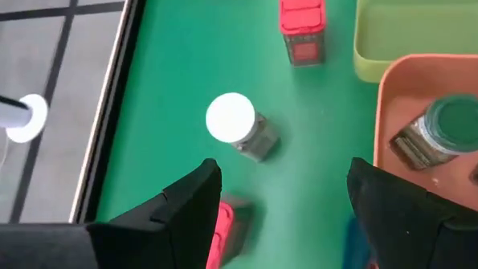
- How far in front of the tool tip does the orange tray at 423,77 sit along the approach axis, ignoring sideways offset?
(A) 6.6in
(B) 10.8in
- A
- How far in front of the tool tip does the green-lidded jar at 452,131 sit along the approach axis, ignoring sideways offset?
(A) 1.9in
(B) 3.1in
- B
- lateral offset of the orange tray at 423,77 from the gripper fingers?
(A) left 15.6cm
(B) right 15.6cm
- B
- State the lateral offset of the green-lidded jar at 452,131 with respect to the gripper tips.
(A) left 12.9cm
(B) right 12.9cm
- B
